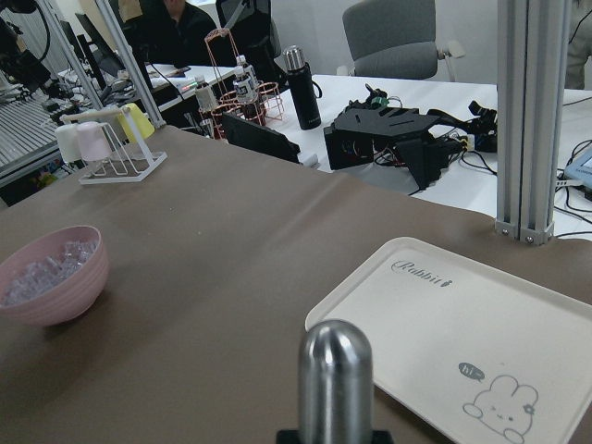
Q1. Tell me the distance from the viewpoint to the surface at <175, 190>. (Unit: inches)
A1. approximately 40.1 inches

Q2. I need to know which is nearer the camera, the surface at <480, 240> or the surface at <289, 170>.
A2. the surface at <480, 240>

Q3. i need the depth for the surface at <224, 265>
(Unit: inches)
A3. approximately 28.7 inches

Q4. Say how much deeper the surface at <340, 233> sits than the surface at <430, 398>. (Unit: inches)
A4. approximately 10.4 inches

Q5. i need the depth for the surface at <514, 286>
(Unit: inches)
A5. approximately 21.0 inches

